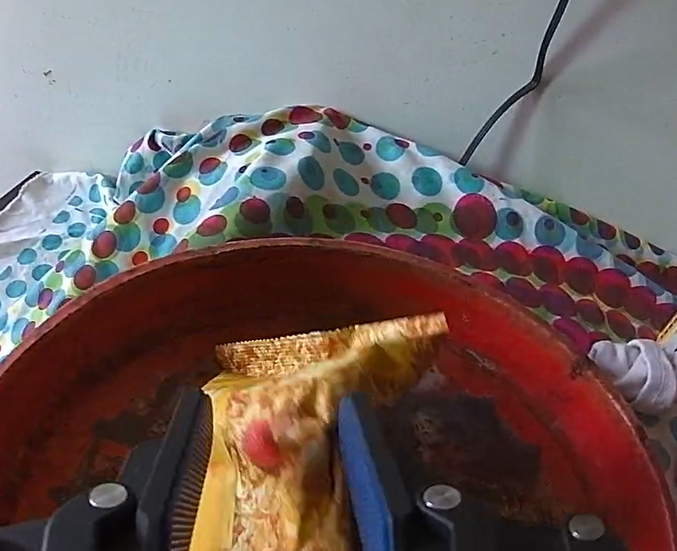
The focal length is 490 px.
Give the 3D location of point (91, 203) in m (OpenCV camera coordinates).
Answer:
(-0.292, -0.087, 0.525)

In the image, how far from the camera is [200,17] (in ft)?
1.28

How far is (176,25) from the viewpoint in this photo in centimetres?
39.9

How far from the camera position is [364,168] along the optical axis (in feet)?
1.26

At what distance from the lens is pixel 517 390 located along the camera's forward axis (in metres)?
0.27

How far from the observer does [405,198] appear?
1.229ft

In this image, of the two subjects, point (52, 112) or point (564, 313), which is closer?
point (564, 313)

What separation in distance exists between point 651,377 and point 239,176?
308 millimetres

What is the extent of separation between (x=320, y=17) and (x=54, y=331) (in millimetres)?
318

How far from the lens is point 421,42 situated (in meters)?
0.36

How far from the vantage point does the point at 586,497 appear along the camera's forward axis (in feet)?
0.73

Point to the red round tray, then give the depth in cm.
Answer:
(28,384), 17.9 cm

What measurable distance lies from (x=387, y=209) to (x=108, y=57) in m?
0.34

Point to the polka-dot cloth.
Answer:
(203,200)

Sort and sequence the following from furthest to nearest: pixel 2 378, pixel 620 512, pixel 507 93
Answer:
pixel 507 93, pixel 620 512, pixel 2 378

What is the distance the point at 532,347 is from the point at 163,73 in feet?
1.35

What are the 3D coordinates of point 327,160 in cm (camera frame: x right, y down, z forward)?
(-0.7, -8.6, 36.0)

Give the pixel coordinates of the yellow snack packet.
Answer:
(283, 472)

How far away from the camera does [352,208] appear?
35.4 cm

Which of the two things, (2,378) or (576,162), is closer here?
(2,378)
